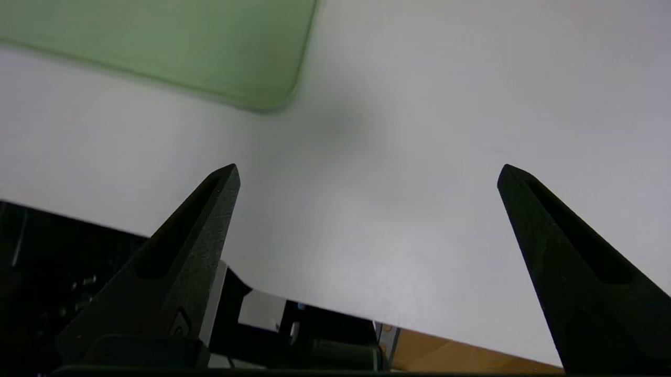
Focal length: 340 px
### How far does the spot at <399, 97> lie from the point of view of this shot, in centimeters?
32 cm

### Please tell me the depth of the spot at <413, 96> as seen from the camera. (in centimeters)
32 cm

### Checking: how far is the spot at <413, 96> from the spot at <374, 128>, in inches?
2 in

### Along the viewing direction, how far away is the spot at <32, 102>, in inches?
13 in

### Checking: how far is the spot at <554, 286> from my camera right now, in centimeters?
9 cm

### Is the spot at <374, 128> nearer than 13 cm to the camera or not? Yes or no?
No

